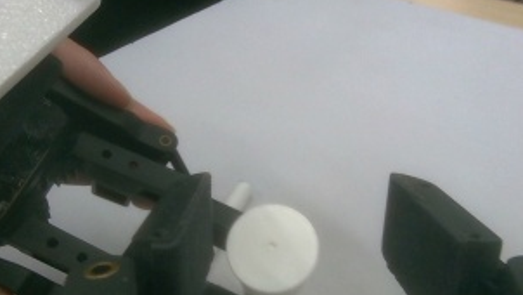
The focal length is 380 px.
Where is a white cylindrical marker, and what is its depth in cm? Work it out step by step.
Location: (272, 238)
Edges: (228, 244), (306, 278)
Size in the image = √((306 − 228)² + (278 − 244)²) = 85 px
Physical size ≈ 2.4 cm
Depth = focal length × physical size ÷ size in the image = 380 × 2.4 ÷ 85 = 10.7 cm
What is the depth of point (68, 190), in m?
0.273
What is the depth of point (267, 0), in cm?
46.0
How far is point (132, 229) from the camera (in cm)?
24.0
